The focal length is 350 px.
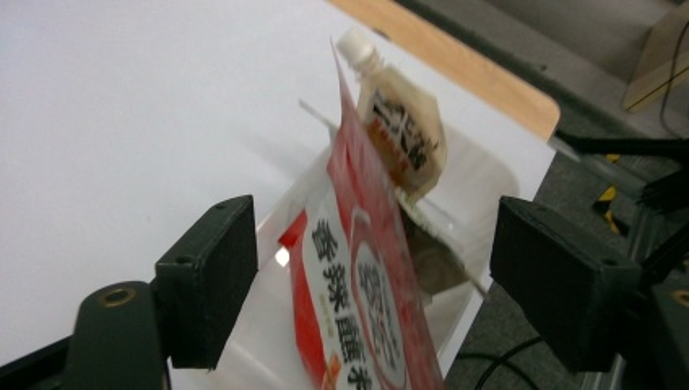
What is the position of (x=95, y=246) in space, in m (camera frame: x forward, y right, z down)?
(0.287, -0.204, 0.042)

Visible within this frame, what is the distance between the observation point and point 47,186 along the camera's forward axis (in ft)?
0.99

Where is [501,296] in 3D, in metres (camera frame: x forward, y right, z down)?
(0.996, 0.446, 0.289)

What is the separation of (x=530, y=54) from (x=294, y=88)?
4.294 feet

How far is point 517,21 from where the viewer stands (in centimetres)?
140.9

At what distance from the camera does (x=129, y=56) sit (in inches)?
14.42

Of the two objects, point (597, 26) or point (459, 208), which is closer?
point (459, 208)

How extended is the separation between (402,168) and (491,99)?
25.4 centimetres

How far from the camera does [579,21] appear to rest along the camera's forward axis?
1469 millimetres

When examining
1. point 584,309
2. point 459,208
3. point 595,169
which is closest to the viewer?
point 584,309

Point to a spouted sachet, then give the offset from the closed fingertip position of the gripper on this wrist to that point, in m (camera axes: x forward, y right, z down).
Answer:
(402, 132), offset (0.128, 0.031, -0.049)

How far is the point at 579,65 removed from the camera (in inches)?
53.64

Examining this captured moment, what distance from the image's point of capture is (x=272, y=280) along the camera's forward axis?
29.6 centimetres

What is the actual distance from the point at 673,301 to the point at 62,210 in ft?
1.23

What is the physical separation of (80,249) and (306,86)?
0.26 meters

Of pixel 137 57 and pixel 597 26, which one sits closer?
pixel 137 57

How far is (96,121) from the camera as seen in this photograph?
0.33 meters

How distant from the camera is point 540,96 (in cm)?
45.6
